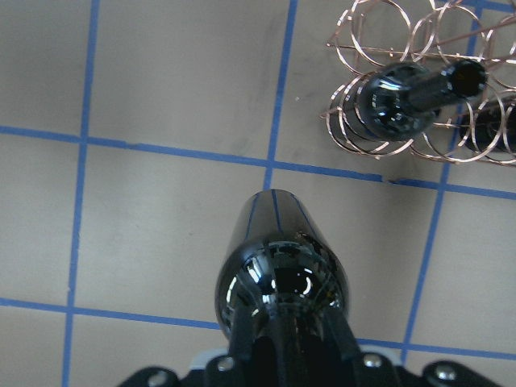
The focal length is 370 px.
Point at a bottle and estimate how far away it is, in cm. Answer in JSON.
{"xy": [397, 101], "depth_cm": 30.9}
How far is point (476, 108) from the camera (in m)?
0.489
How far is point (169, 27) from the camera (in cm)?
46.6
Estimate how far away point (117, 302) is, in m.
0.520
